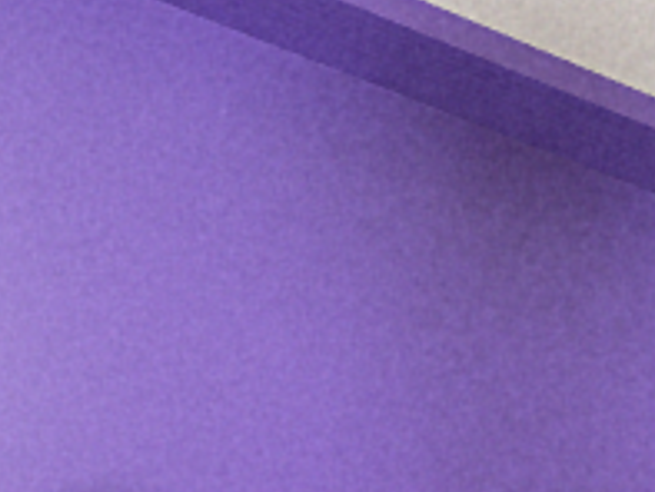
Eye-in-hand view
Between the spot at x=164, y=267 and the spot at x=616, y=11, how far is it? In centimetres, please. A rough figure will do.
7 cm
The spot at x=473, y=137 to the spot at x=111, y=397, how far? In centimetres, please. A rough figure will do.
6 cm
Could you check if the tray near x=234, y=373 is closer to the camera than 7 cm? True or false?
false
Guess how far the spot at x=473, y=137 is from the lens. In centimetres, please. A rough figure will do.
18 cm
